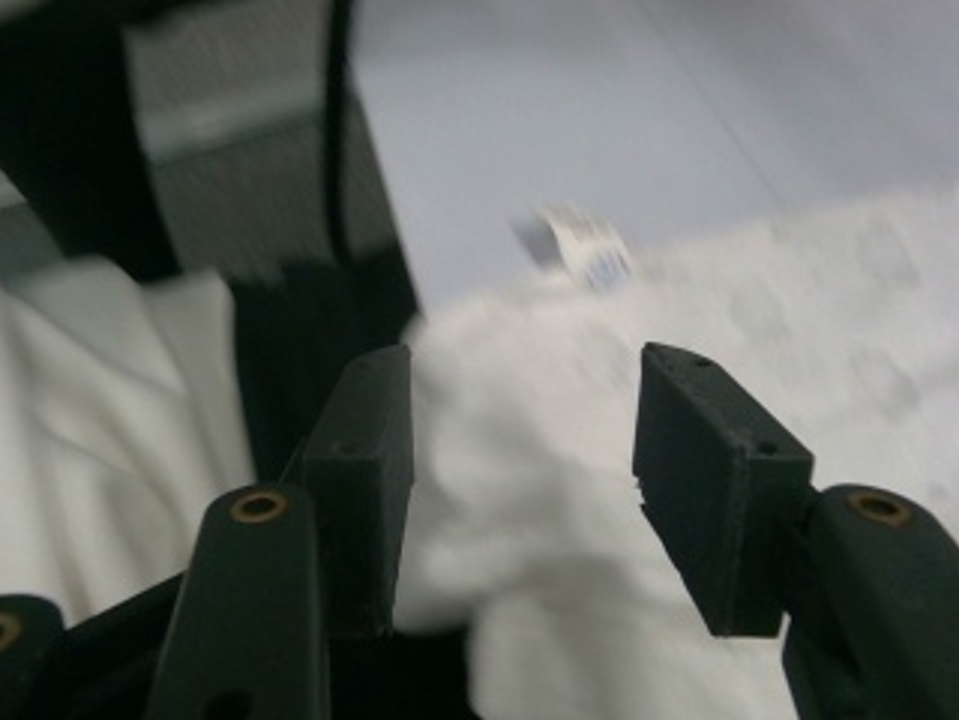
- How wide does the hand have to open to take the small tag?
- Approx. 1.8 cm.
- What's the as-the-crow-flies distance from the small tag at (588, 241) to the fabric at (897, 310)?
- Approx. 8.3 cm.
